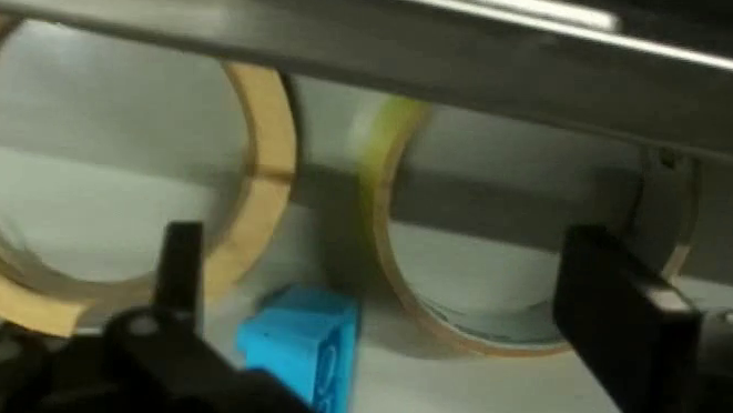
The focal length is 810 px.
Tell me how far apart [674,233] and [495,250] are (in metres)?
0.049

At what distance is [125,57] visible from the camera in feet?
0.731

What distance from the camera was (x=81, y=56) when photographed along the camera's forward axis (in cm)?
22.0

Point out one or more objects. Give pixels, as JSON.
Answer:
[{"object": "Lego", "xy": [304, 343]}]

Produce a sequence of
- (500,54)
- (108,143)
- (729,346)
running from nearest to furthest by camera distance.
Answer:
(729,346) < (500,54) < (108,143)

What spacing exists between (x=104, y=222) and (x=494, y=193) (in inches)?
4.61

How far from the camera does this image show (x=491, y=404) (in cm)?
27.7

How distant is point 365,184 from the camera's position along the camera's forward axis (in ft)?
0.773

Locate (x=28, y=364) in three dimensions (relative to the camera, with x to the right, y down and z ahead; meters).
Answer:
(-0.045, 0.021, 0.103)

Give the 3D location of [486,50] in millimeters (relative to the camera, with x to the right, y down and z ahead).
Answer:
(25, -34, 186)

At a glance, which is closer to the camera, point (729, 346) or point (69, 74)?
point (729, 346)

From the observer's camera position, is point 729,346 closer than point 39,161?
Yes

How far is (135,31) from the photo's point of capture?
174 millimetres

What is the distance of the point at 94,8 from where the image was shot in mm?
169

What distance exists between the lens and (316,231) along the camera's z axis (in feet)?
0.808

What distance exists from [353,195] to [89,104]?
8.2cm

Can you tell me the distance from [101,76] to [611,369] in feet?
0.501

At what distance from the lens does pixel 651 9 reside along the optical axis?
1.182 meters
